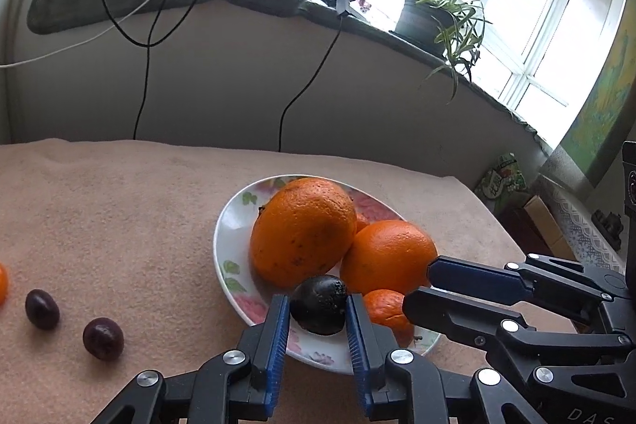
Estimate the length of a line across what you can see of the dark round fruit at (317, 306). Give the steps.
Physical size ≈ 2.6 cm
Opposite edges: (315, 334), (321, 275)
Apparent size = √((321 - 315)² + (334 - 275)²) = 59 px
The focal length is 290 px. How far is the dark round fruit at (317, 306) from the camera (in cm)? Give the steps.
Depth = focal length · physical size / apparent size = 290 · 2.6 / 59 = 12.8 cm
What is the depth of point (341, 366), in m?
0.14
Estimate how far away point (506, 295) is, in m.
0.13
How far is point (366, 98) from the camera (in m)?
0.48
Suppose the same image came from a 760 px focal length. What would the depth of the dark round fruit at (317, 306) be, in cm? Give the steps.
Depth = focal length · physical size / apparent size = 760 · 2.6 / 59 = 33.5 cm
